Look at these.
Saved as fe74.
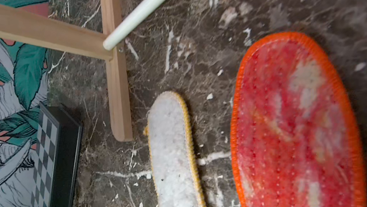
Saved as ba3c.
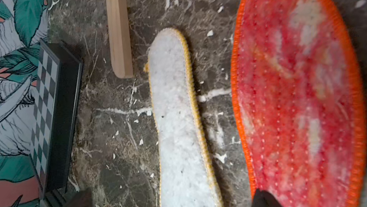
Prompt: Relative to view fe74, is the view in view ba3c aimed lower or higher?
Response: lower

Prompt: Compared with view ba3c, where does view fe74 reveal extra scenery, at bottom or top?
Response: top

